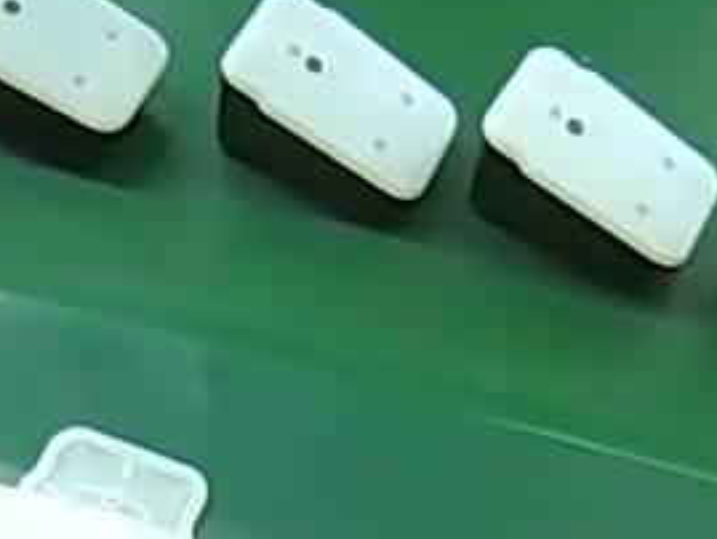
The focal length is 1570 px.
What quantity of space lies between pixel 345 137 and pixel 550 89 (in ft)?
0.20

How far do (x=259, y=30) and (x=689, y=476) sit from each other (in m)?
0.18

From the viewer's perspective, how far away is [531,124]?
439mm

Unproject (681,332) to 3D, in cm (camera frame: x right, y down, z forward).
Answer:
(9.7, 1.9, 47.0)

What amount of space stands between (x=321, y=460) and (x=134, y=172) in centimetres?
10.7

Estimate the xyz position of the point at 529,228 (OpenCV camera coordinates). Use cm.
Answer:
(5.2, -1.3, 47.3)

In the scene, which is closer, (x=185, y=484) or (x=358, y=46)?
(x=185, y=484)

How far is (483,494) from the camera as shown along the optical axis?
44.9 centimetres

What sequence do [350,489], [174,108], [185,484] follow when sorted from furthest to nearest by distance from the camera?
[174,108]
[350,489]
[185,484]

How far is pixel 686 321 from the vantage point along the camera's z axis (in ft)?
1.54

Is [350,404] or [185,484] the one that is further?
[350,404]

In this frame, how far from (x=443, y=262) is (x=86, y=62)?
12.1 cm

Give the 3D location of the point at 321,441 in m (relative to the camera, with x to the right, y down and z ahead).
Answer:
(-0.010, 0.048, 0.436)

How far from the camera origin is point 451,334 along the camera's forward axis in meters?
0.46

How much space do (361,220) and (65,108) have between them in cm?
9.3

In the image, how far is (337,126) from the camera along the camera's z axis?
44.4cm

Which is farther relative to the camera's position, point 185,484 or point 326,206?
point 326,206

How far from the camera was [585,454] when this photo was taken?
454 mm

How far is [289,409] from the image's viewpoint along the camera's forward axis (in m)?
0.43

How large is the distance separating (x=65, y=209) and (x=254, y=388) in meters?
0.08

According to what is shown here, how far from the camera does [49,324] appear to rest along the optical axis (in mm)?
415

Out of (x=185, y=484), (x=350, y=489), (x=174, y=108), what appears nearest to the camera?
(x=185, y=484)

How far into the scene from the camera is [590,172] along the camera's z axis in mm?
440
